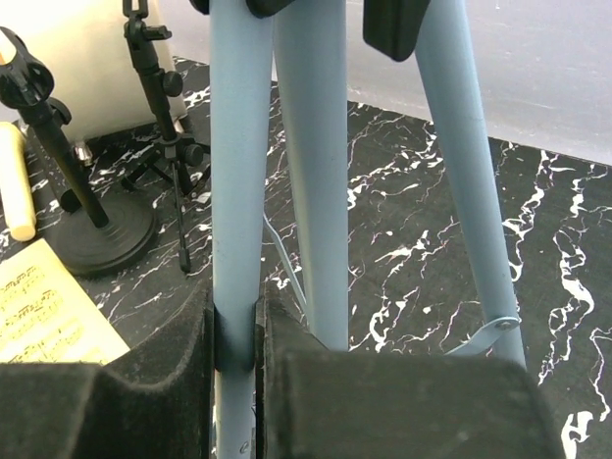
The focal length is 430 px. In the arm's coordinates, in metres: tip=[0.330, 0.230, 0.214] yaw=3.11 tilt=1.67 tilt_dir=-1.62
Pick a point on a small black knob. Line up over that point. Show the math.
Small black knob: pixel (173, 78)
Spot straight below the gripper: below the picture
Gap right in the picture ≈ -0.070 m
Gap up in the picture ≈ 0.265 m
Picture right, in the arm's axes = (cos(yaw), sin(yaw)) = (cos(3.11), sin(3.11)) = (-1.000, 0.032)
Picture up, in the arm's axes = (-sin(yaw), cos(yaw)) = (-0.032, -1.000)
Move = gap right · picture right + gap up · picture up = -0.070 · (-1.000, 0.032) + 0.265 · (-0.032, -1.000) = (0.062, -0.267) m
Goal = tip + move = (0.330, 0.230) + (0.062, -0.267) = (0.392, -0.037) m
Length of the move = √(0.062² + (-0.267)²) = 0.274 m
Already lined up (within 0.02 m)? 0.274 ≥ 0.02, so no
